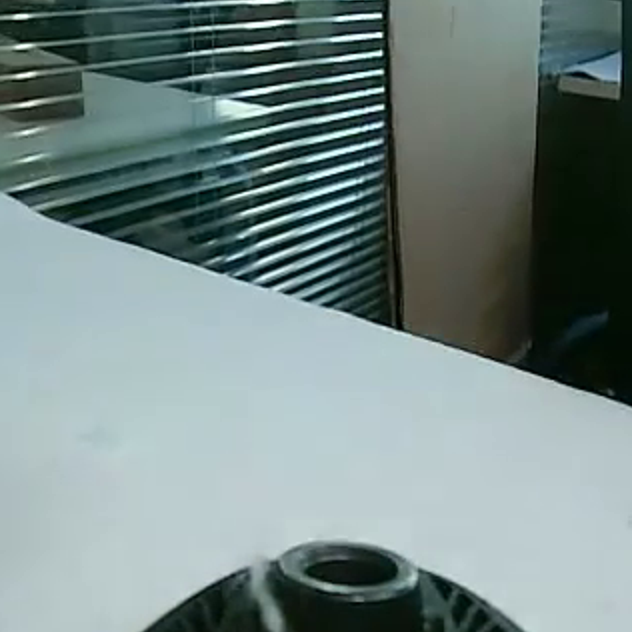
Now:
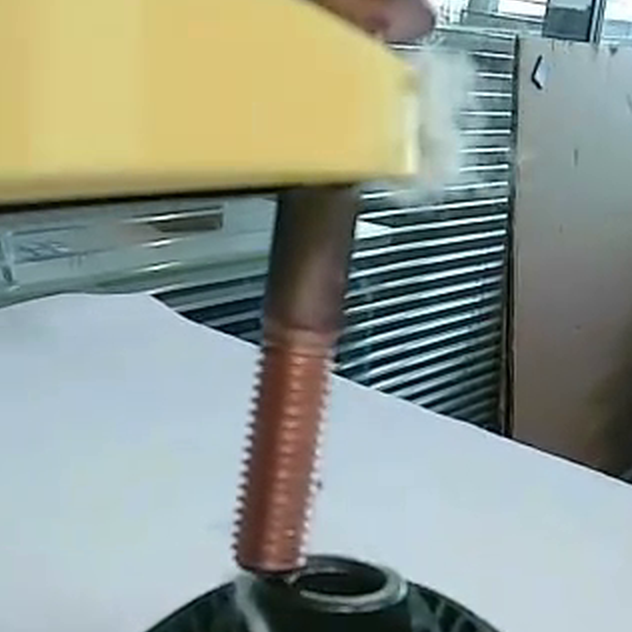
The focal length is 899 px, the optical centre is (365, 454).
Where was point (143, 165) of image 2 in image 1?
moved
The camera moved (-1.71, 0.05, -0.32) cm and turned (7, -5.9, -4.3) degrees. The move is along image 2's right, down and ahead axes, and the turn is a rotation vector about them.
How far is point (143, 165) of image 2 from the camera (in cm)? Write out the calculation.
Same point in image 1: it moved, so can't triangulate
Estimated depth ≈ 7.3 cm
